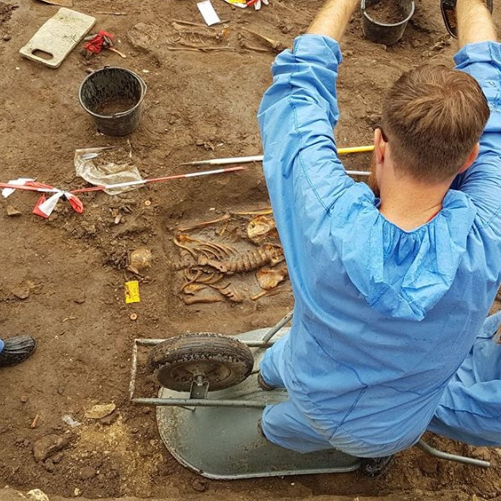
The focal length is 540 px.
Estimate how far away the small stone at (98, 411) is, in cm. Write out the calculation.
Edge pixels: (84, 413), (115, 409)
True size ≈ 23.3 cm
Size in the image = √((115 − 84)² + (413 − 409)²) = 31 px
Distance from the camera = focal length × true size ÷ size in the image = 540 × 23.3 ÷ 31 = 405.9 cm
